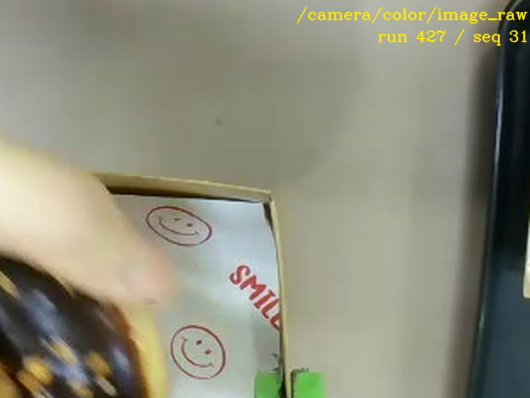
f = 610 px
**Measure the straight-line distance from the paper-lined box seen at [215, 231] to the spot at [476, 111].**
22.7 centimeters

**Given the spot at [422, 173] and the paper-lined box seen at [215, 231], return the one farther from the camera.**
the spot at [422, 173]

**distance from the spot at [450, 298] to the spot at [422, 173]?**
8.0 centimeters

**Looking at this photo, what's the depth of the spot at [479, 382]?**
36.0 centimeters

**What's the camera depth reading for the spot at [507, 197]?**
32.6 centimeters

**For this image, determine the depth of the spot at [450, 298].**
35.7 centimeters

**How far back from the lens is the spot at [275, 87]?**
33.6 centimeters

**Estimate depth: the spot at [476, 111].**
32.9 centimeters

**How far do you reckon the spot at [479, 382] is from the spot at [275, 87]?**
22.0 centimeters

